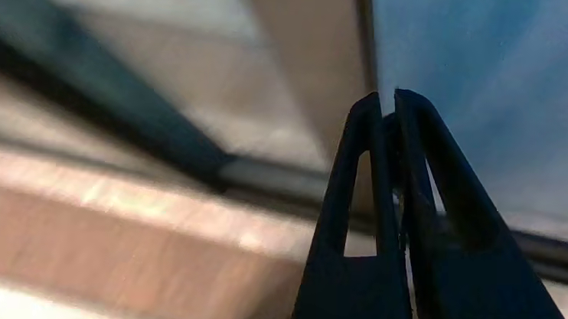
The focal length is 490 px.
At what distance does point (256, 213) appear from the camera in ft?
4.465

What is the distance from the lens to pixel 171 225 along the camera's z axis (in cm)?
142.4

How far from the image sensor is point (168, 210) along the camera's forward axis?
1434mm

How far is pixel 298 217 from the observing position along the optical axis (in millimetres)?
1324

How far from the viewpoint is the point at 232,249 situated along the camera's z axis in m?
1.363

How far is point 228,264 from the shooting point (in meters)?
1.358

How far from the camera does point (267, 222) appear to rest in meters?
1.347
